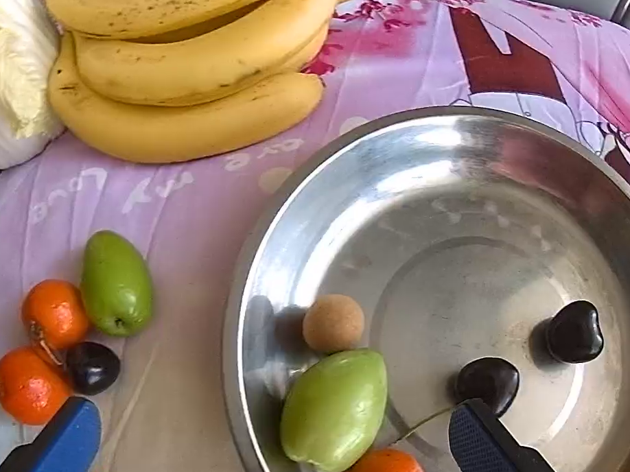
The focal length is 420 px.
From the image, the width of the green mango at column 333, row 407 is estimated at 38 mm.
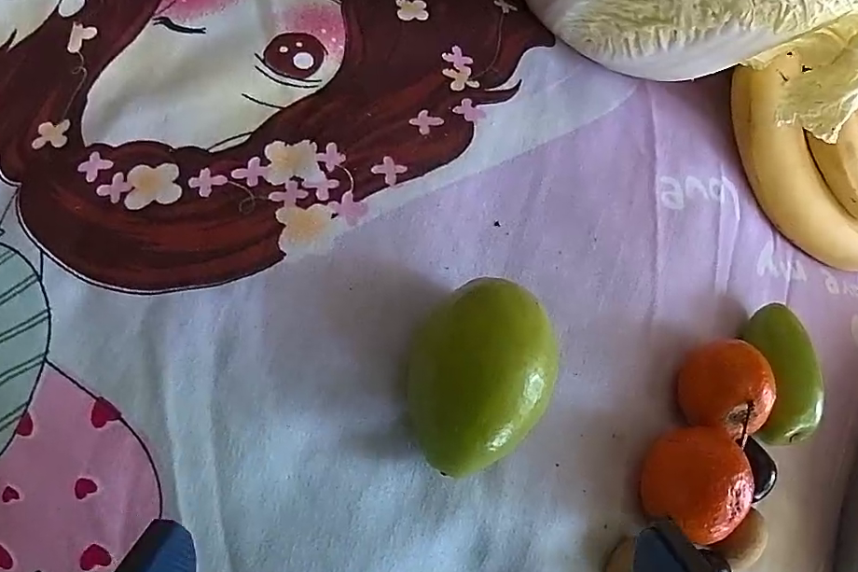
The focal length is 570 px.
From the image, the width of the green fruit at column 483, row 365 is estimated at 48 mm.
